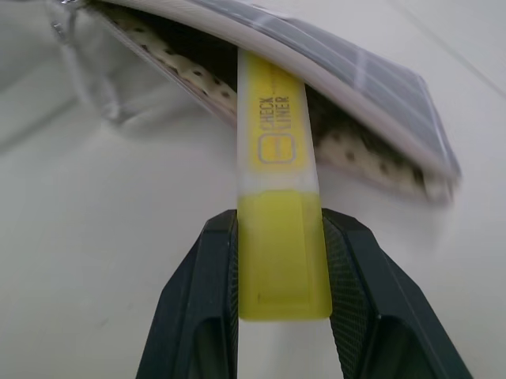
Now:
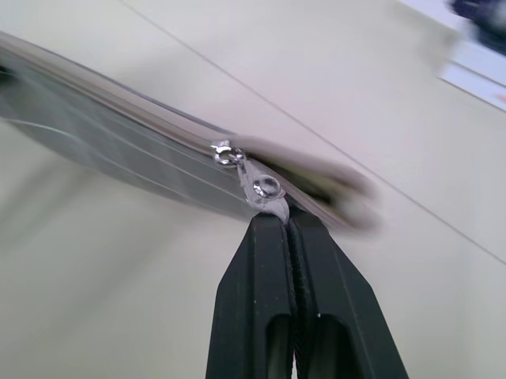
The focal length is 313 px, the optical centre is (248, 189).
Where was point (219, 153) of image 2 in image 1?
moved
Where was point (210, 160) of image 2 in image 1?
moved
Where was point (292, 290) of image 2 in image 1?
on the gripper
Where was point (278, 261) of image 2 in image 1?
on the gripper
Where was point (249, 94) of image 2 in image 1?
[419, 23]
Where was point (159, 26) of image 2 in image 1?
out of view
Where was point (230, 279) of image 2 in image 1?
on the gripper
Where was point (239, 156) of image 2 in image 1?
moved
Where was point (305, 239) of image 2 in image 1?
on the gripper
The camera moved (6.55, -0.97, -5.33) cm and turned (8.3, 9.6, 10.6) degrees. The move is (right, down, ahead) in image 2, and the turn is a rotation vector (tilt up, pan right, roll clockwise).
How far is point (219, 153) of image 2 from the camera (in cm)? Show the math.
Same point in image 1: it moved, so can't triangulate
Depth ≈ 9.6 cm
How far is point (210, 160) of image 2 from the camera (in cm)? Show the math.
Same point in image 1: it moved, so can't triangulate
Depth ≈ 10.5 cm
